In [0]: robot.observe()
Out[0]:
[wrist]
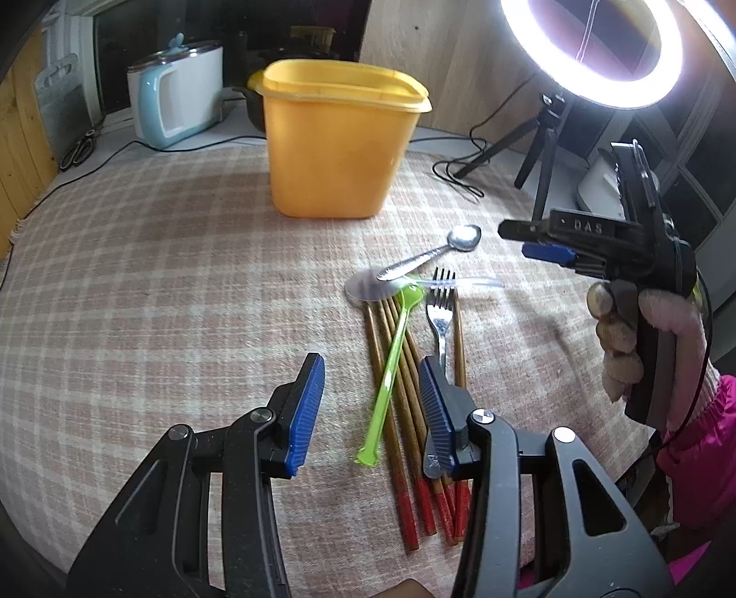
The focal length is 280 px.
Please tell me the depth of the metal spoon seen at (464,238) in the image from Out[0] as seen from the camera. The z-distance from the camera to the metal spoon seen at (464,238) in the image from Out[0] is 30.6 cm.
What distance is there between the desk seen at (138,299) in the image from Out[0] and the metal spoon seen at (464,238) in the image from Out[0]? The desk seen at (138,299) in the image from Out[0] and the metal spoon seen at (464,238) in the image from Out[0] sit about 33.8 cm from each other.
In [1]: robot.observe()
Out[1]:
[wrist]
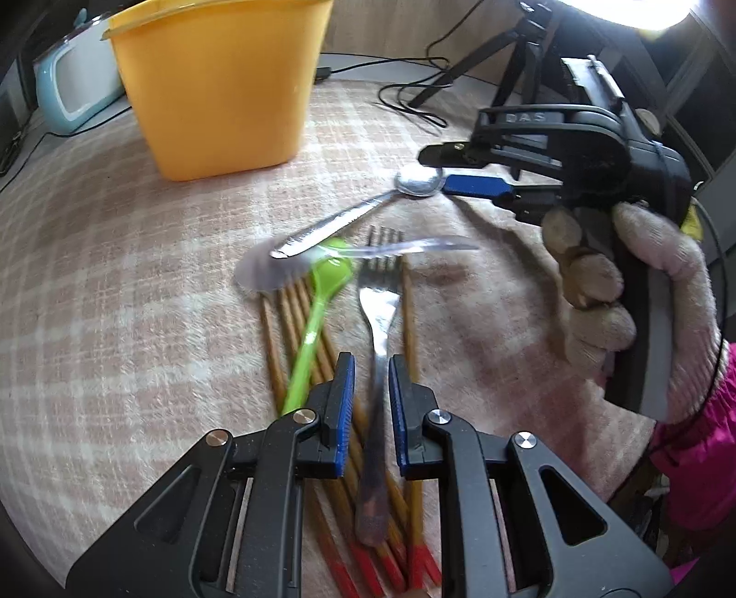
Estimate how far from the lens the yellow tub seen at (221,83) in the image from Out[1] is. The camera is separated from the yellow tub seen at (221,83) in the image from Out[1] by 10.9 cm.
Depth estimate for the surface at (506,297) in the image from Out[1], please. The camera's distance to the surface at (506,297) in the image from Out[1] comes out to 19.0 cm.
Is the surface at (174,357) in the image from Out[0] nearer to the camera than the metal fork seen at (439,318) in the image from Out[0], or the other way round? Comparing the metal fork seen at (439,318) in the image from Out[0] and the surface at (174,357) in the image from Out[0], the smaller distance from the camera belongs to the surface at (174,357) in the image from Out[0].
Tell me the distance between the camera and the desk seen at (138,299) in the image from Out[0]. The camera is separated from the desk seen at (138,299) in the image from Out[0] by 18.7 cm.
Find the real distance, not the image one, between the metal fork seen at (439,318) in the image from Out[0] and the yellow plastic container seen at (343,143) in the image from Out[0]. A straight line from the metal fork seen at (439,318) in the image from Out[0] to the yellow plastic container seen at (343,143) in the image from Out[0] would be 16.8 cm long.
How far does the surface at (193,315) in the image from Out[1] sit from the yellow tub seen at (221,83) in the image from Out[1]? The real-world distance between the yellow tub seen at (221,83) in the image from Out[1] and the surface at (193,315) in the image from Out[1] is approximately 13.2 cm.
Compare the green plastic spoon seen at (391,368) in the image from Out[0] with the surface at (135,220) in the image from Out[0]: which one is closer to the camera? Of the green plastic spoon seen at (391,368) in the image from Out[0] and the surface at (135,220) in the image from Out[0], the one in front from the camera's view is the green plastic spoon seen at (391,368) in the image from Out[0].
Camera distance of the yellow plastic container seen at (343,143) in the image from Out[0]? The camera's distance to the yellow plastic container seen at (343,143) in the image from Out[0] comes out to 20.5 cm.
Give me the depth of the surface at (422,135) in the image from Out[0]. The camera depth at the surface at (422,135) in the image from Out[0] is 47.3 cm.
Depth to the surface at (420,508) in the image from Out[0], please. The z-distance from the camera to the surface at (420,508) in the image from Out[0] is 15.1 cm.
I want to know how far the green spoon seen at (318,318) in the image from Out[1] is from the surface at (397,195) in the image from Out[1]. The distance separating the green spoon seen at (318,318) in the image from Out[1] and the surface at (397,195) in the image from Out[1] is roughly 11.5 cm.
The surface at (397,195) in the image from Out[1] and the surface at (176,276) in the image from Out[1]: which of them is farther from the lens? From the camera's viewpoint, the farther of the surface at (397,195) in the image from Out[1] and the surface at (176,276) in the image from Out[1] is the surface at (397,195) in the image from Out[1].
